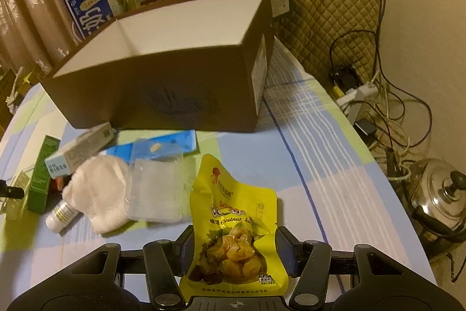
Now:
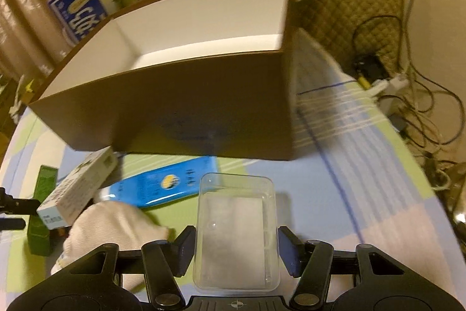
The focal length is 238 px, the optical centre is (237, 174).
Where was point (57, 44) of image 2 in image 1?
[56, 41]
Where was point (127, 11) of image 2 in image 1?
[130, 14]
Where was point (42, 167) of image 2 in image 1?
[47, 136]
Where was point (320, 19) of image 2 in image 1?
[299, 32]
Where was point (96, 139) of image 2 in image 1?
[97, 115]
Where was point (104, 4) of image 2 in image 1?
[111, 6]
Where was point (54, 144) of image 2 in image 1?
[54, 124]
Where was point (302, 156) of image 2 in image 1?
[262, 130]
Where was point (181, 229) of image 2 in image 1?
[162, 182]
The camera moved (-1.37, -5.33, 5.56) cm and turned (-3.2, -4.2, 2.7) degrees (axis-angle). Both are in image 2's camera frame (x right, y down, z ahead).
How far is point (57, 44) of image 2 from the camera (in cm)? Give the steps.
In image 1: (56, 41)
Lens distortion: too large to triangulate
Depth ~ 110.1 cm
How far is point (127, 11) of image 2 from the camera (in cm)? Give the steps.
In image 1: (130, 14)
Lens distortion: too large to triangulate
Depth ~ 32.4 cm
